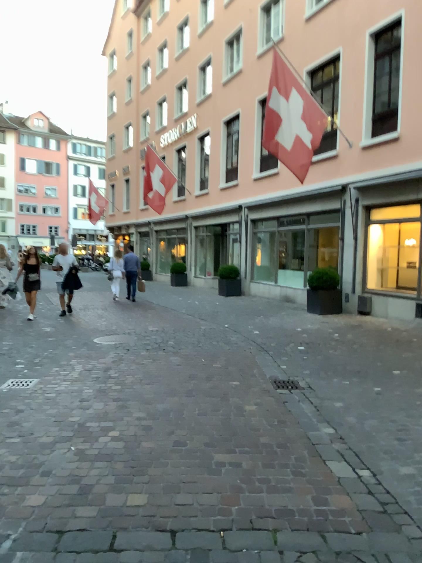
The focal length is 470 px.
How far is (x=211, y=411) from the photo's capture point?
396 cm

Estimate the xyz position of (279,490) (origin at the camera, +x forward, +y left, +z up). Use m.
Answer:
(2.66, -0.39, -1.23)

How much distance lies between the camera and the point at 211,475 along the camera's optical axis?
280 centimetres

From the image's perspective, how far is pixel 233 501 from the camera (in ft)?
8.27

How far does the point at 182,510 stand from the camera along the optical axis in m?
2.43

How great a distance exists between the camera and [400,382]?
482 cm

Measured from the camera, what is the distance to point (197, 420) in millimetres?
3740

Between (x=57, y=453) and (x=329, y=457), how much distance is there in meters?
1.81

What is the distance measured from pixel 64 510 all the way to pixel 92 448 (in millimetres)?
748

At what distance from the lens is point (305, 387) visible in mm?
4734

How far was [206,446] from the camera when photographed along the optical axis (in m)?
3.22

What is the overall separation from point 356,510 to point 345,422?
1.32 metres

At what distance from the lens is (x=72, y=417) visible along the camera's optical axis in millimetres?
3750

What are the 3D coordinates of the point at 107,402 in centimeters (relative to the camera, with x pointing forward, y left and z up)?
(416, 91, -113)

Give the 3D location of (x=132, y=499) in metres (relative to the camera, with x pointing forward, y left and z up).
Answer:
(2.52, 0.42, -1.21)
